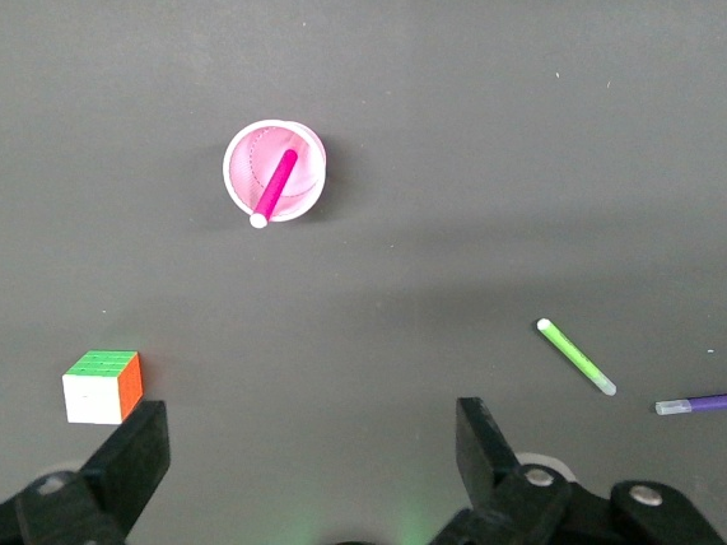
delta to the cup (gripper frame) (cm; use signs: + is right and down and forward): (-3.6, -12.0, 37.1)
